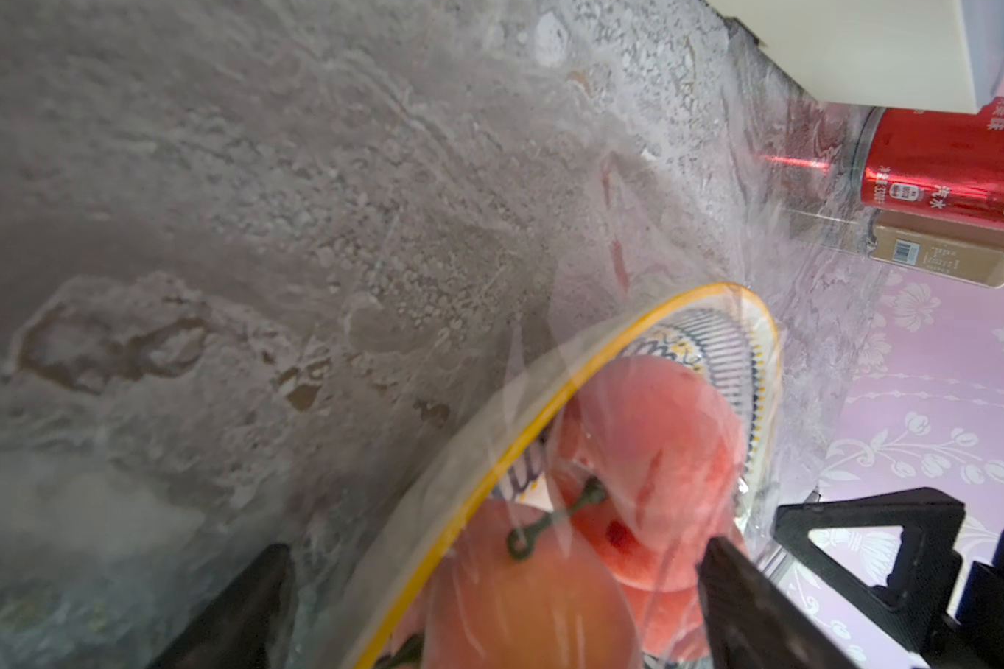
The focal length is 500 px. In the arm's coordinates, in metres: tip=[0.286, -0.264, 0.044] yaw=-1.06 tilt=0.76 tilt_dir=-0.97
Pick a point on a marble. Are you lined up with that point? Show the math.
Marble: pixel (258, 132)
Going straight down, the gripper lands at: (501, 563)
Gap right in the picture ≈ -0.019 m
Gap up in the picture ≈ 0.074 m
Picture right, in the arm's axes = (cos(yaw), sin(yaw)) = (cos(-1.06), sin(-1.06)) = (0.489, -0.872)
Picture up, in the arm's axes = (-sin(yaw), cos(yaw)) = (0.872, 0.489)
Move = gap right × picture right + gap up × picture up = -0.019 × (0.489, -0.872) + 0.074 × (0.872, 0.489) = (0.055, 0.053) m
New position = tip + move = (0.286, -0.264) + (0.055, 0.053) = (0.341, -0.211) m
Length of the move = √(0.055² + 0.053²) = 0.076 m
Lined up (within 0.02 m)? 0.076 ≥ 0.02, so no
